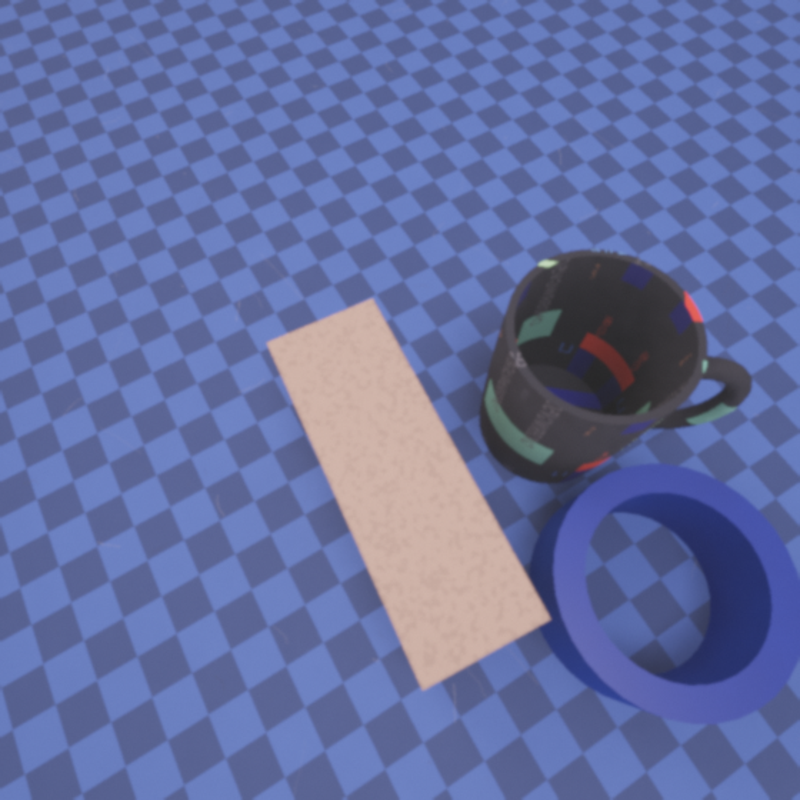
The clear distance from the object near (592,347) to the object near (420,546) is 3.1 centimetres.
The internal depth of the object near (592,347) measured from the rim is 9.6 centimetres.
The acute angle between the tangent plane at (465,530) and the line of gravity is 90 degrees.
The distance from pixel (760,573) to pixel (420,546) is 14.9 centimetres.
